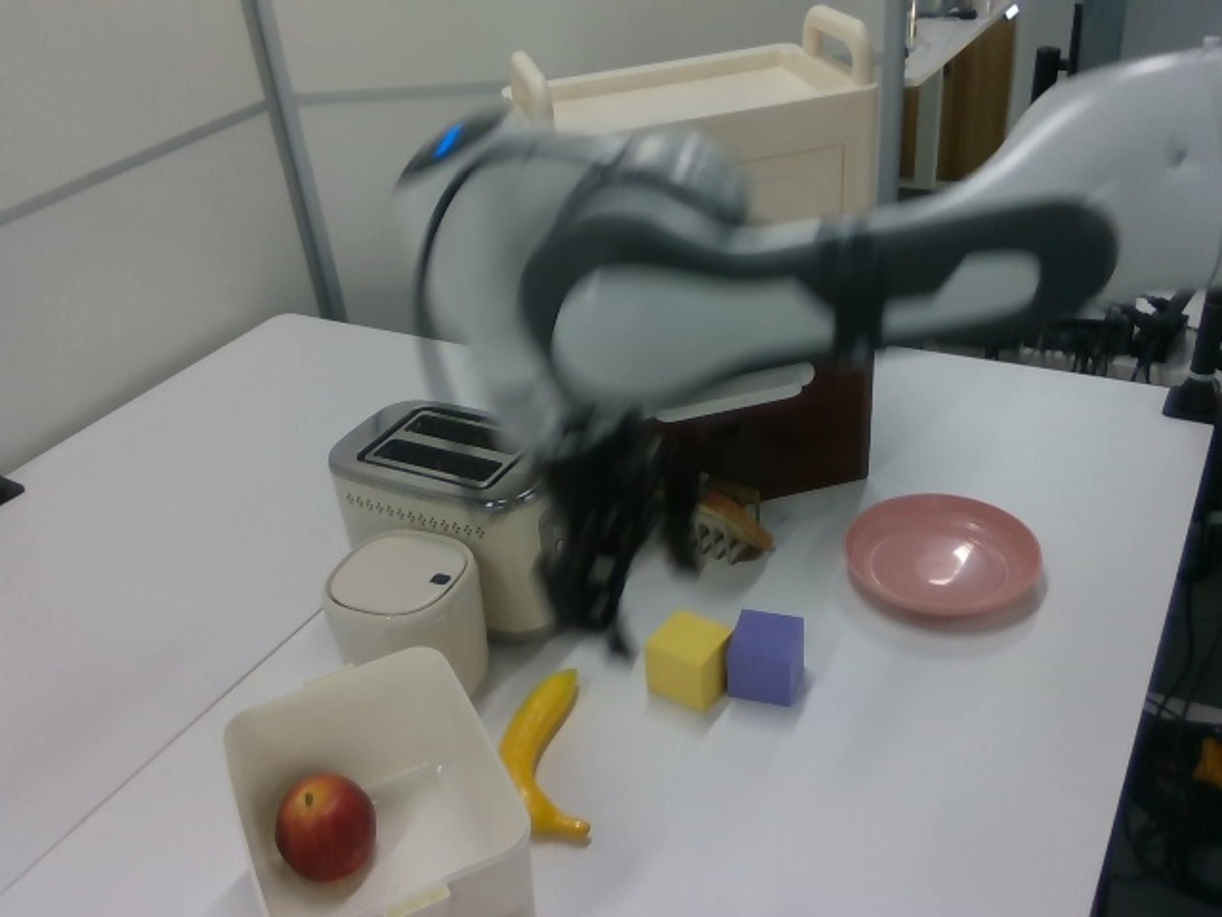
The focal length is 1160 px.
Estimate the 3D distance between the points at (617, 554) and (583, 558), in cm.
2.2
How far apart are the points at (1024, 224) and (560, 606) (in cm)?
34.8
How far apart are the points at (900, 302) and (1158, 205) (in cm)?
12.0
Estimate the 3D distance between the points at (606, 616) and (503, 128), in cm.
30.0
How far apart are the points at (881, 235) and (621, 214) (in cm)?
11.3
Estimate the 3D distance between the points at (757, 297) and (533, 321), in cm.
10.2
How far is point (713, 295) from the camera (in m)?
0.50
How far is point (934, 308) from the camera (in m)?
0.51
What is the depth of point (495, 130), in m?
0.58
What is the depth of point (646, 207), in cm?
52.1
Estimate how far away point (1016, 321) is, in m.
0.51
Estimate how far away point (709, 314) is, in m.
0.50
